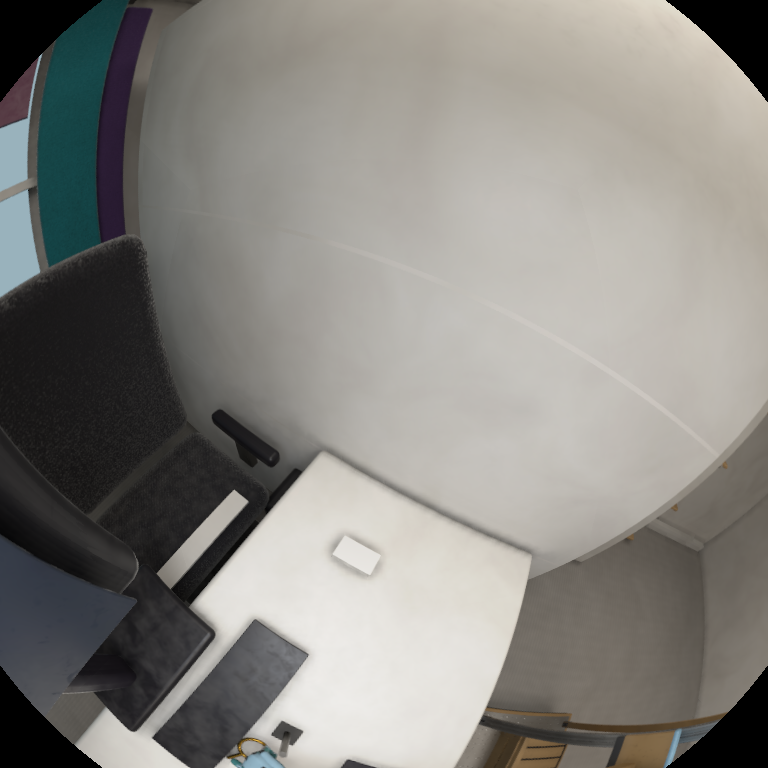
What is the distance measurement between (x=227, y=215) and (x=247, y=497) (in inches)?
34.89

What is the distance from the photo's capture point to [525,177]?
0.307 metres

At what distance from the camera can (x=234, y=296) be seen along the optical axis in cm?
71.9

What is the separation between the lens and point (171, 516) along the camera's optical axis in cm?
71.8

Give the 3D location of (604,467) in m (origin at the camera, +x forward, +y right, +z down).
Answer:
(0.486, 0.489, 0.185)

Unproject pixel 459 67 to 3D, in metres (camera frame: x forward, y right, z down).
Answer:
(0.232, 0.115, -0.484)

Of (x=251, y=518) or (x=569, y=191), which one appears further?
(x=251, y=518)

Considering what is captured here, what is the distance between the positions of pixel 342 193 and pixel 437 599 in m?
0.960

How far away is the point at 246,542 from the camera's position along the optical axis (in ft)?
2.008

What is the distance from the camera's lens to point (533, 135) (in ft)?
0.860

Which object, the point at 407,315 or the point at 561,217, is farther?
the point at 407,315

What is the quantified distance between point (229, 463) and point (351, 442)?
0.523m

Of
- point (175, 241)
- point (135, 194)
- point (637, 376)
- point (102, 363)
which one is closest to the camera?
point (637, 376)

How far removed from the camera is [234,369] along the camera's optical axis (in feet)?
3.018

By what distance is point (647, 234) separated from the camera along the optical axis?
0.836ft

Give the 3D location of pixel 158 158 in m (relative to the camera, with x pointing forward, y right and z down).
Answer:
(0.551, -0.788, -0.788)

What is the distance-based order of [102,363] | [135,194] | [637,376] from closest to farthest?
[637,376], [102,363], [135,194]

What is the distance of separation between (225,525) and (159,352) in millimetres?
600

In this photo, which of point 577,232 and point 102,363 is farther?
point 102,363

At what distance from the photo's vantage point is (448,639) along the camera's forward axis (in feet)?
1.698

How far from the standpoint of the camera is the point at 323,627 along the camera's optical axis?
0.499m

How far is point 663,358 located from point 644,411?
0.376 feet

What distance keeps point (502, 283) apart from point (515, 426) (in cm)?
29.2
